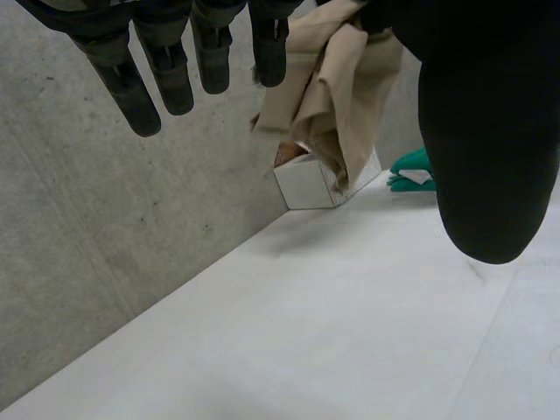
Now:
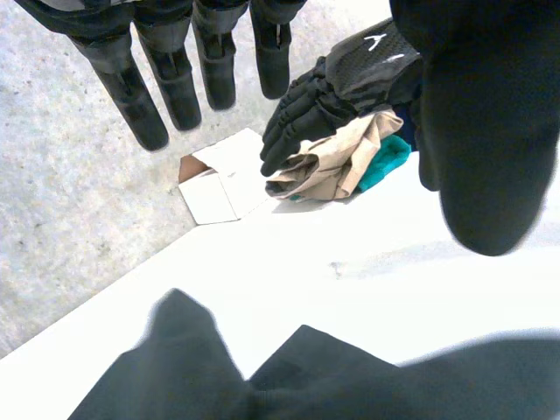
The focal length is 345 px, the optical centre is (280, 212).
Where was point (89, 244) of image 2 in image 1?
[196, 224]
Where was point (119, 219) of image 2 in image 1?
[221, 201]
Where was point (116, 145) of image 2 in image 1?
[220, 129]
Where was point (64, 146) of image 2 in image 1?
[177, 129]
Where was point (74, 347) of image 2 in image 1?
[197, 322]
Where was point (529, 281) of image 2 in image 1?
out of view
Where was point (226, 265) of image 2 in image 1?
[338, 255]
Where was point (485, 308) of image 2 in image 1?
out of view
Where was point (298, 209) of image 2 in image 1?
[406, 201]
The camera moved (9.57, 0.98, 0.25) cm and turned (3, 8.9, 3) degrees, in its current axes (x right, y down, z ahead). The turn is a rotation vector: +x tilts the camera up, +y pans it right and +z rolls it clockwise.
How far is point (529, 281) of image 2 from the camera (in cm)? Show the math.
In image 1: out of view, so can't triangulate
Depth by eye ≈ 25.9 cm
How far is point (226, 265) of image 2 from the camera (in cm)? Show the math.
In image 1: (338, 255)
Lens distortion: small
Without the rotation = (338, 255) rotated by (-3, -8.9, -3) degrees = (287, 271)
Disparity in x = 287 - 226 = 61 px
Pixels from centre = 287 - 280 = 7 px
Depth = (focal length * move right - pixels from centre * move ahead) / disparity = (345 * 9.57 - 7 * 0.25) / 61 = (3301.65 - 1.75) / 61 = 3299.9 / 61 = 54.1 cm
